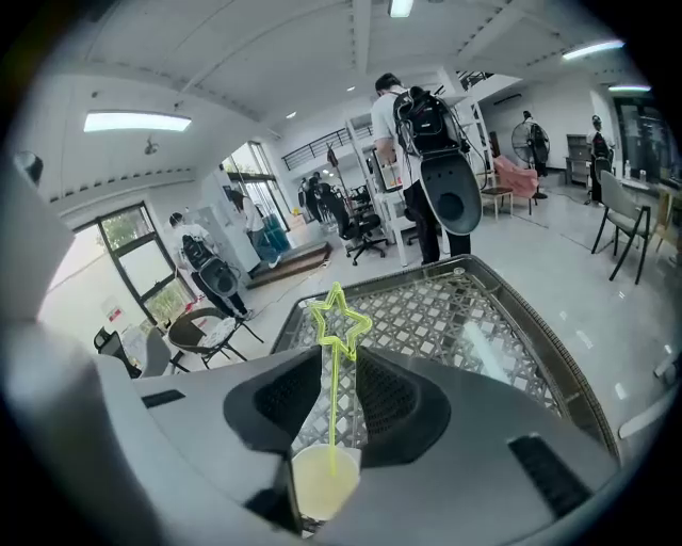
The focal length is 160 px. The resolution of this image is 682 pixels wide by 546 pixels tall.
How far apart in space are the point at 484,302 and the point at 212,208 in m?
3.916

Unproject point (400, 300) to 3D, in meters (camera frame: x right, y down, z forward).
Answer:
(0.156, 0.079, 0.410)

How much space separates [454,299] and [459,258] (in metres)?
0.159

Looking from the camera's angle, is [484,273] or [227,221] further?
[227,221]

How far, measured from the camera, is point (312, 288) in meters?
2.041

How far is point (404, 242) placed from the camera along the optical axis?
2.119 metres

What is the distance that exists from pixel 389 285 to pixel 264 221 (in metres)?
3.996

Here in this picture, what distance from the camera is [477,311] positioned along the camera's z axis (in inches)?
11.05

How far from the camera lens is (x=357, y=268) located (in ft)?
6.688

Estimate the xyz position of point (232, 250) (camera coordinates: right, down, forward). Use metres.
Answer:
(-2.194, -0.417, 2.889)

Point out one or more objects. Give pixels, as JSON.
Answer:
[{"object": "star stick", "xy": [333, 411]}, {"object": "cup", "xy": [323, 483]}, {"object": "big backpack", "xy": [421, 140]}]

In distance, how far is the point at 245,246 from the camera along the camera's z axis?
10.529 ft

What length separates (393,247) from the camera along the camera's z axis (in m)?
2.133

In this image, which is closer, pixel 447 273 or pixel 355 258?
pixel 447 273

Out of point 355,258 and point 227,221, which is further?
point 227,221

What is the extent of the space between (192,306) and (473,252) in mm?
3874

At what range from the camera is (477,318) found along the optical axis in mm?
270

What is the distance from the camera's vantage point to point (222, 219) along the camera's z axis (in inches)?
109.51
